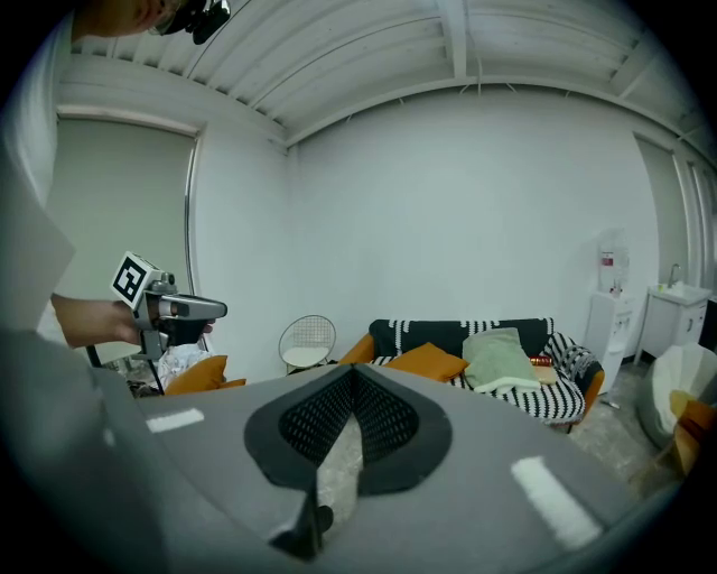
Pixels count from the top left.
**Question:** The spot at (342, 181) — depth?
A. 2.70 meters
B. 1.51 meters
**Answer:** B

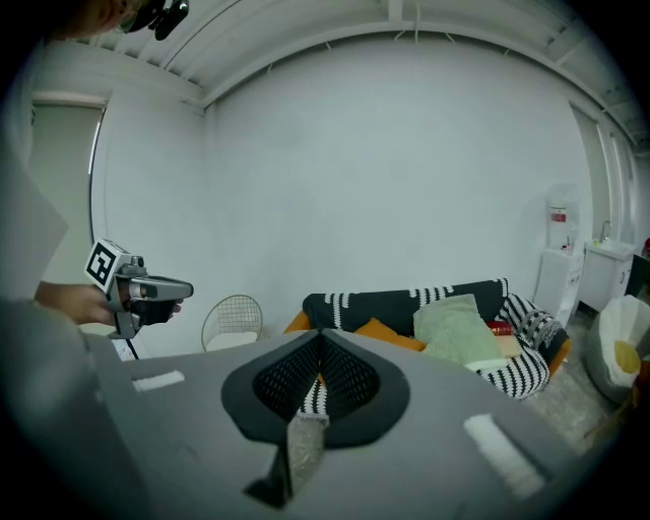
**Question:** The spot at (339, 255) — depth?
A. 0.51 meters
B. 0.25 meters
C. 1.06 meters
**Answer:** C

